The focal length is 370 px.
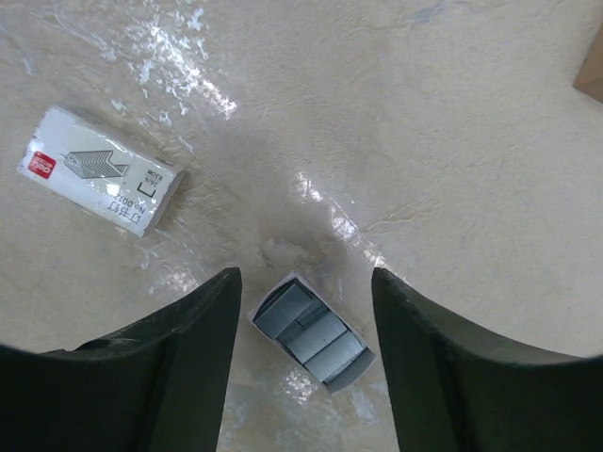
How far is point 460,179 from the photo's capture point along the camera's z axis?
18.2cm

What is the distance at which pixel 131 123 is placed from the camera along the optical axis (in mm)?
161

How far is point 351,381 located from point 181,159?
5.08 inches

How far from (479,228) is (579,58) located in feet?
0.318

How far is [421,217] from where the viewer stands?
0.597 feet

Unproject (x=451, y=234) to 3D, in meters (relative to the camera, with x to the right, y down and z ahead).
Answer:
(0.071, 0.001, 0.185)

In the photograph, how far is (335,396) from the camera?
0.619 ft

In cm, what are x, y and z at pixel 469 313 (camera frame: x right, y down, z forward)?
(8.3, 4.2, 19.2)

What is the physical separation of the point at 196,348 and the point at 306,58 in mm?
133

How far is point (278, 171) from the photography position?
171 millimetres

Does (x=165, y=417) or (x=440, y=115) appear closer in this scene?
(x=165, y=417)

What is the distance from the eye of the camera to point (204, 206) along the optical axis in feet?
0.554

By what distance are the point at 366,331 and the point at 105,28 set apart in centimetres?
18.0

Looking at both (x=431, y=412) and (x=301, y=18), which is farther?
(x=301, y=18)

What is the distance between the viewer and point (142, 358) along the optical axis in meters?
0.062

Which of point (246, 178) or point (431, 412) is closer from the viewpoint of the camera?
point (431, 412)

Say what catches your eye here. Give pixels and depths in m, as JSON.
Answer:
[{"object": "white staple box sleeve", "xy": [102, 184], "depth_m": 0.146}, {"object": "staples", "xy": [314, 333], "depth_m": 0.170}]

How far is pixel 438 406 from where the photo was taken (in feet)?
0.240
